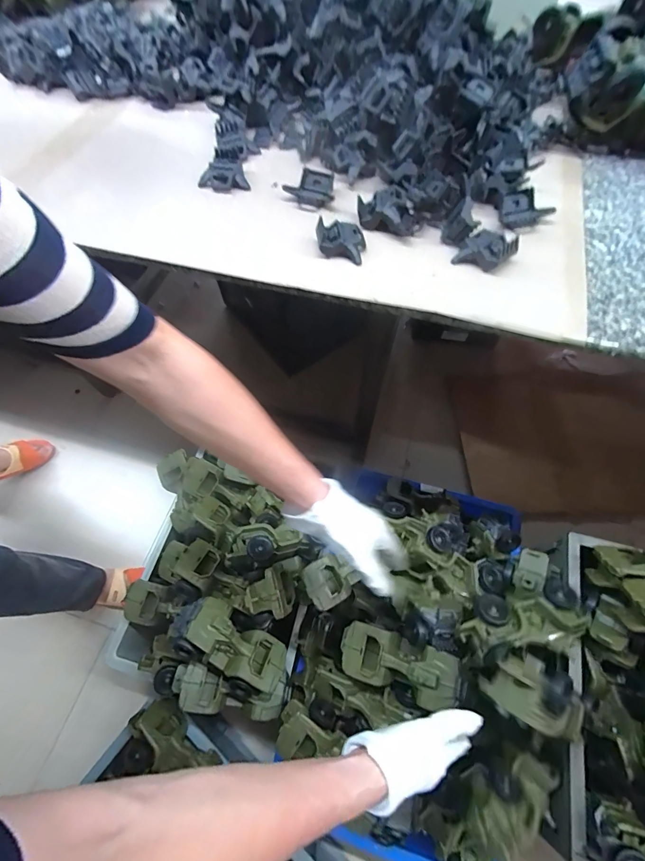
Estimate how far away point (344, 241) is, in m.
0.412
